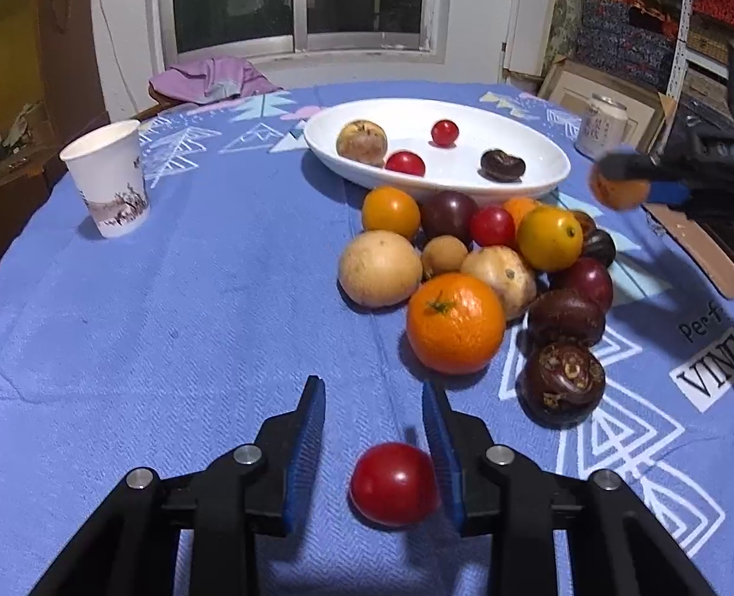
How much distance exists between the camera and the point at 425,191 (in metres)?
0.239

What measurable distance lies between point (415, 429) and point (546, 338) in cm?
7.8

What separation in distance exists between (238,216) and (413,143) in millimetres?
205

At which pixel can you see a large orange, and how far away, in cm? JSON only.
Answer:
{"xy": [455, 322], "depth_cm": 14.7}

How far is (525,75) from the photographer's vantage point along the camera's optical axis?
4.334 feet

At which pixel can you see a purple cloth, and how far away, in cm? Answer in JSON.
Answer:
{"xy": [212, 77], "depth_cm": 88.9}

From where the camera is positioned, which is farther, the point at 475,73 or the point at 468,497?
the point at 475,73

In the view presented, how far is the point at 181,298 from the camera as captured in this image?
19.9 centimetres

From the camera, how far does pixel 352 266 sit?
19.0 cm

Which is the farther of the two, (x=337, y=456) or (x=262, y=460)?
(x=337, y=456)

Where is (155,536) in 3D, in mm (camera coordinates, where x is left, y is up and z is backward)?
(44, -49, -53)

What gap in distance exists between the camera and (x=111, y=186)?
222 mm

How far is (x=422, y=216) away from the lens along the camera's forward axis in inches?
8.95

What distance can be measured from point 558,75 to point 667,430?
1.684 metres

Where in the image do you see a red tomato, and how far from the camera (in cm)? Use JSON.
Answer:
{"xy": [392, 484], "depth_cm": 10.6}

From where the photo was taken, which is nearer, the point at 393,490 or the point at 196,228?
the point at 393,490

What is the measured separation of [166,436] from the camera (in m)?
0.137

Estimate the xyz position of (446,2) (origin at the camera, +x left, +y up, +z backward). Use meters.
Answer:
(-0.323, 1.228, -1.107)

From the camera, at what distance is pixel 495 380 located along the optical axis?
0.167 m

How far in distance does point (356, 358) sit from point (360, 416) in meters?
0.032

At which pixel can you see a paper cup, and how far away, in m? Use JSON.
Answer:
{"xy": [106, 187], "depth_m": 0.220}
